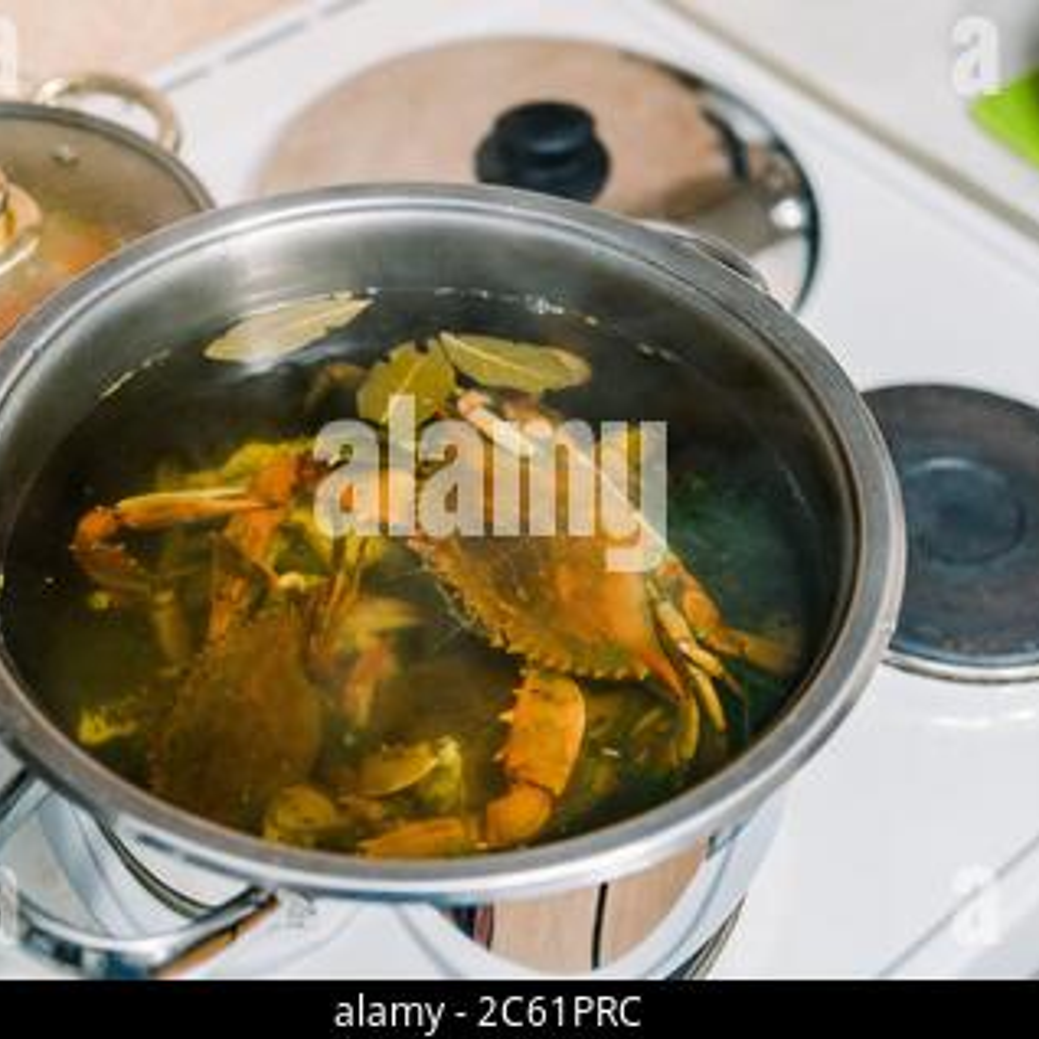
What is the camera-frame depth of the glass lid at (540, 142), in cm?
94.3
